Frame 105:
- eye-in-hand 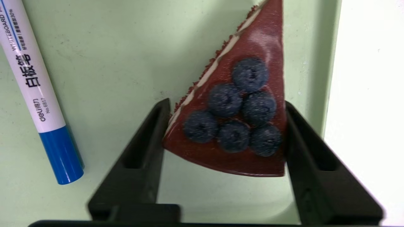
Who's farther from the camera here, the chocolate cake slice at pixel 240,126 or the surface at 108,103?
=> surface at 108,103
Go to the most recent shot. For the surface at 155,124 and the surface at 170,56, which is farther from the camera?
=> surface at 170,56
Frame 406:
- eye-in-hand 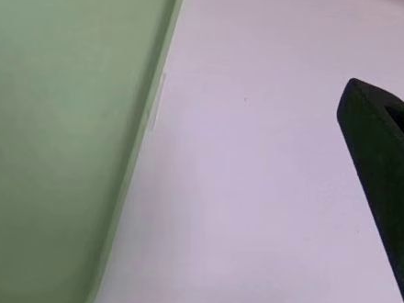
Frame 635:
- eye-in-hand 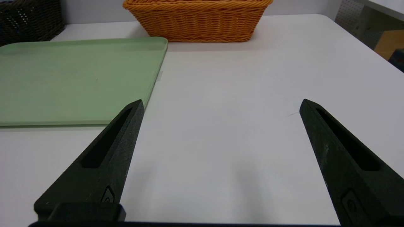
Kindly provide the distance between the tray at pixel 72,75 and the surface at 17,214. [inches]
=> 9.7
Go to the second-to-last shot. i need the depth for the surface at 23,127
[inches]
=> 10.2
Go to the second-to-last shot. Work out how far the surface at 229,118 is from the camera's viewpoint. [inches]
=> 11.3
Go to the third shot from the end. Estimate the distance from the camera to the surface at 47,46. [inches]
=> 5.1
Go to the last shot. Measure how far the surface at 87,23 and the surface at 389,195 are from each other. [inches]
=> 28.4
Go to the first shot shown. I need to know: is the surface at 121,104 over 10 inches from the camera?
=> no
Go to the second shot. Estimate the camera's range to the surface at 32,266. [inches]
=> 9.5
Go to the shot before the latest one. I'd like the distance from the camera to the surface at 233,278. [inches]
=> 10.3
